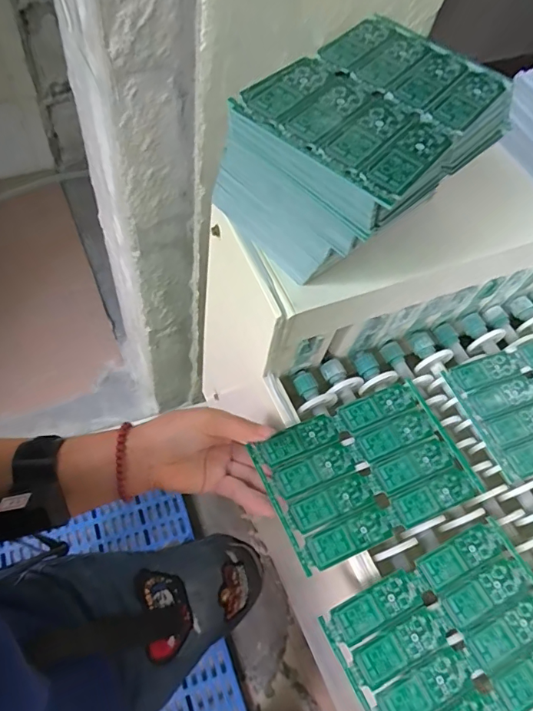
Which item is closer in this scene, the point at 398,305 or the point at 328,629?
the point at 328,629

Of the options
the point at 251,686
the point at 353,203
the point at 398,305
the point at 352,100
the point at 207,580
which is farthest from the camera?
the point at 251,686

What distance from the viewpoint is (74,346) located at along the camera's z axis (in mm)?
1863

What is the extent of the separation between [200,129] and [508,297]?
466 millimetres

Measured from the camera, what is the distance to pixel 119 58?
57.2 centimetres

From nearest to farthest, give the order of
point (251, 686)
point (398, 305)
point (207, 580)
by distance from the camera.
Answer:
point (398, 305)
point (207, 580)
point (251, 686)

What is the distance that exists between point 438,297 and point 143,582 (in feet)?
1.527

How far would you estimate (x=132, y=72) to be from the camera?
1.934 feet

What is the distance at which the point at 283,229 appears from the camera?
38.2 cm

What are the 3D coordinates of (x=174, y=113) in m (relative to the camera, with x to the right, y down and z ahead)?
(-0.128, -0.329, 0.657)

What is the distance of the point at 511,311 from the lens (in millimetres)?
580

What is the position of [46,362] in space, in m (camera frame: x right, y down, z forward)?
(-0.887, 0.028, 1.840)

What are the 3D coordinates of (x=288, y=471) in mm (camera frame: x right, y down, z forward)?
(18, 103, 417)

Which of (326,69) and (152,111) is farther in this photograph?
(152,111)

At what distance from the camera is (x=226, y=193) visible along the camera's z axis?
1.342ft

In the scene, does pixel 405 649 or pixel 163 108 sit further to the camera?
pixel 163 108

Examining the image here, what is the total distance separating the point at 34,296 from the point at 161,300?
105.8cm

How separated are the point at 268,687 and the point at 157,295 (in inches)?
38.75

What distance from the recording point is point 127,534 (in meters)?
0.638

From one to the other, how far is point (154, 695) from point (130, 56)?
2.421 feet

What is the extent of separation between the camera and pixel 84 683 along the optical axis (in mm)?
368

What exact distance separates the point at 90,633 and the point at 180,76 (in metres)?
0.652

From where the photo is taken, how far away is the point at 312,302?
1.306 ft
